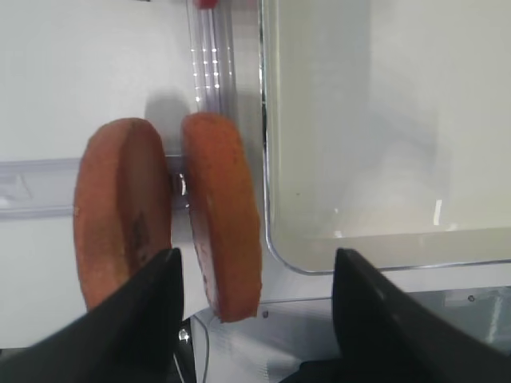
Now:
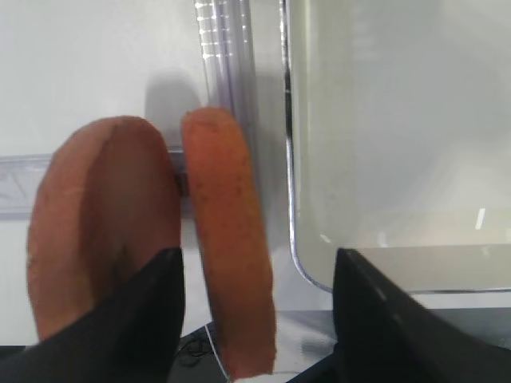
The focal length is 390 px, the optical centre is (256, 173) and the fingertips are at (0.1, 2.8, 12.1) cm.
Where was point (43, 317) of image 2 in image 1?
[87, 256]
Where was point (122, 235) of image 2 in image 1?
[139, 205]
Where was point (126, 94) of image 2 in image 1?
[128, 107]
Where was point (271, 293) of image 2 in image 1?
[258, 239]
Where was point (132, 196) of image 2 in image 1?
[144, 178]
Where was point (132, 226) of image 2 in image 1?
[144, 200]
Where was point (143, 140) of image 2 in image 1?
[150, 138]
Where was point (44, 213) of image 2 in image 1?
[87, 176]
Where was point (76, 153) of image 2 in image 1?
[107, 137]
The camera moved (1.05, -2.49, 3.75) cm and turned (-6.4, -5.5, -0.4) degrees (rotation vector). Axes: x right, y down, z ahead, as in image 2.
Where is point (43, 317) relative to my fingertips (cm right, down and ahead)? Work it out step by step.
Match in image 1: (87, 256)
Lens distortion: small
Without the rotation = (87, 256) rotated by (6.4, 5.5, 0.4) degrees = (132, 208)
Shift in y = 208 − 317 = -109 px
Pixels from centre = 208 − 173 = 35 px
Depth = (focal length × move down − pixels from centre × move ahead) ÷ shift = (390 × (-2.49) − 35 × 3.75) ÷ (-109) = (-971.1 − 131.25) ÷ (-109) = -1102.35 ÷ (-109) = 10.1 cm
Right of the camera = (x − centre x) × depth ÷ focal length = (43 − 256) × 10.1 ÷ 390 = -5.5 cm
Down from the camera = (y − centre y) × depth ÷ focal length = (317 − 173) × 10.1 ÷ 390 = 3.7 cm
Offset = (right, down, depth) − fingertips = (-5.5, 3.7, 10.1) − (0.1, 2.8, 12.1) = (-5.6, 0.9, -2.0) cm
If I closed now, would that point be between the fingertips? no
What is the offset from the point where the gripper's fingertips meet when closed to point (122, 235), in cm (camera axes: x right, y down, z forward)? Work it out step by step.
Match in image 1: (139, 205)
Lens distortion: small
Without the rotation = (139, 205) rotated by (6.4, 5.5, 0.4) degrees = (179, 160)
Shift in y = 160 − 235 = -75 px
Pixels from centre = 160 − 173 = -13 px
Depth = (focal length × move down − pixels from centre × move ahead) ÷ shift = (390 × (-2.49) − (-13) × 3.75) ÷ (-75) = (-971.1 − (-48.75)) ÷ (-75) = -922.35 ÷ (-75) = 12.3 cm
Right of the camera = (x − centre x) × depth ÷ focal length = (122 − 256) × 12.3 ÷ 390 = -4.2 cm
Down from the camera = (y − centre y) × depth ÷ focal length = (235 − 173) × 12.3 ÷ 390 = 2.0 cm
Offset = (right, down, depth) − fingertips = (-4.2, 2.0, 12.3) − (0.1, 2.8, 12.1) = (-4.3, -0.8, 0.2) cm
If I closed now, would that point be between the fingertips? maybe
